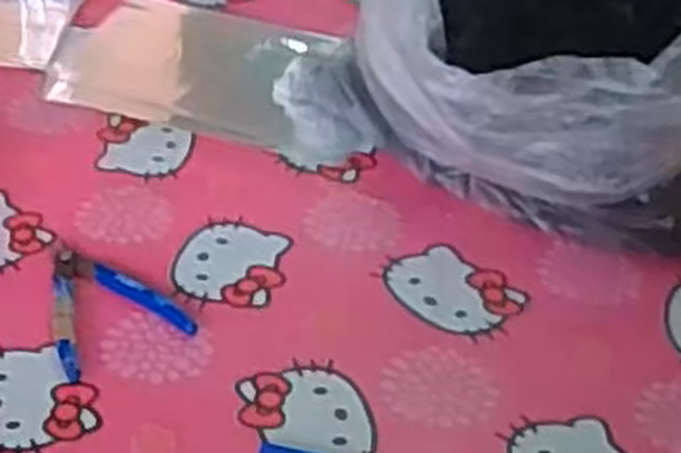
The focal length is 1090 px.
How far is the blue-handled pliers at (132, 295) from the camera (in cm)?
68.1
